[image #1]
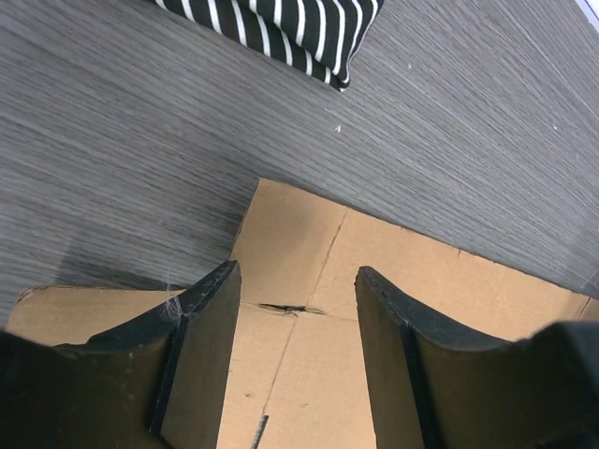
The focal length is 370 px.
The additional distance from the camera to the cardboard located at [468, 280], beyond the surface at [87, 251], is 9.7 cm.
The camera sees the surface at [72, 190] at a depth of 14.0 cm.
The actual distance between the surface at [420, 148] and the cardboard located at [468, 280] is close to 9.9 cm.
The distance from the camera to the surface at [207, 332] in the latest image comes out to 9.8 cm.
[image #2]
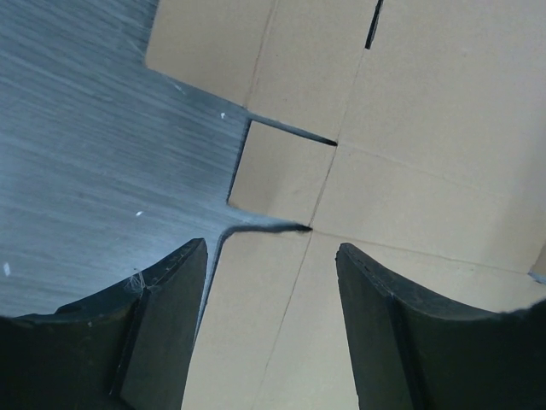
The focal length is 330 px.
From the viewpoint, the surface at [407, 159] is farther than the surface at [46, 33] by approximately 10.3 cm.
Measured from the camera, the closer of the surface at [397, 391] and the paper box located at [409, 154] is the surface at [397, 391].
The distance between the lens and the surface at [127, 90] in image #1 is 14.1 cm.
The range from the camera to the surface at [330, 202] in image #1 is 18.8 cm.
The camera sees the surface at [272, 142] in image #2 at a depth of 20.8 cm.
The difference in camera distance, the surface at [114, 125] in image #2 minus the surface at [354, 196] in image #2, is -7.2 cm.
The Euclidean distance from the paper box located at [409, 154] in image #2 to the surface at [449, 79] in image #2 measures 6.3 cm.
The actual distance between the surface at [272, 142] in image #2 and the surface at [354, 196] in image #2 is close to 7.7 cm.
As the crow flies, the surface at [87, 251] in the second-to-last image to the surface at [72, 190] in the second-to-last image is 2.5 cm.
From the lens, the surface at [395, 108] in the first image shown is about 19.4 cm away.
